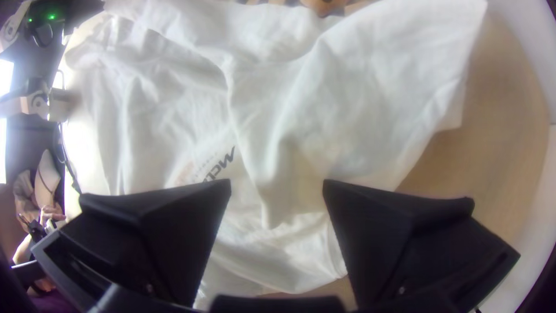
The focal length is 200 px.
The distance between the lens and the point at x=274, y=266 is 168 mm.
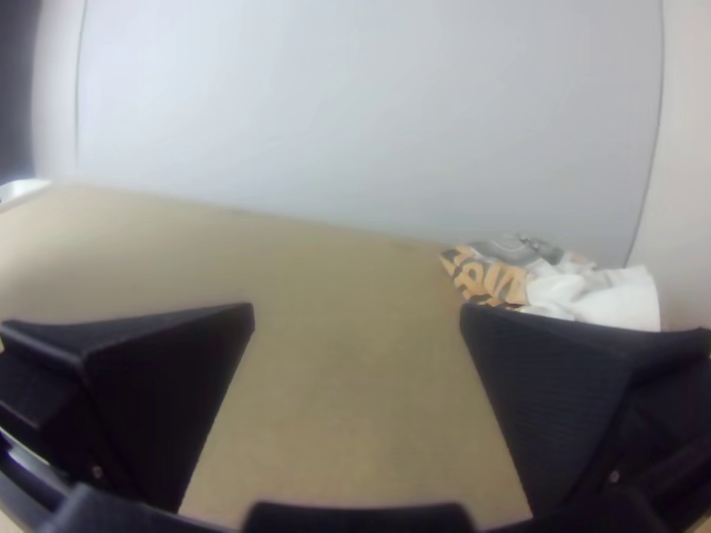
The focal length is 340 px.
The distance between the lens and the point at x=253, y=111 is 721 mm.
